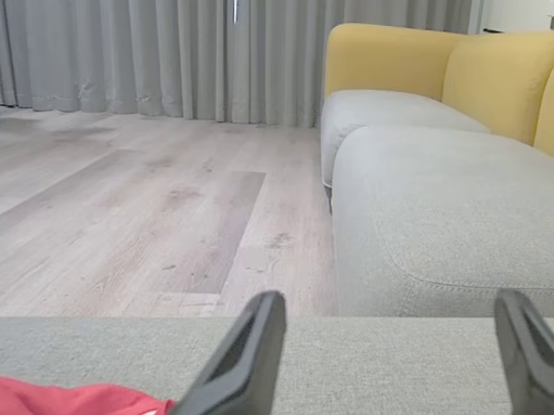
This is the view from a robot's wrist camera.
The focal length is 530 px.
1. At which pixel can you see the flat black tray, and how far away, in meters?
Not visible.
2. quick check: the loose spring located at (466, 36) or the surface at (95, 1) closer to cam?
Not in this picture.
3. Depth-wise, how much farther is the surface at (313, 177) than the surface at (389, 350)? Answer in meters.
1.98
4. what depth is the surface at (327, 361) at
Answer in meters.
0.33
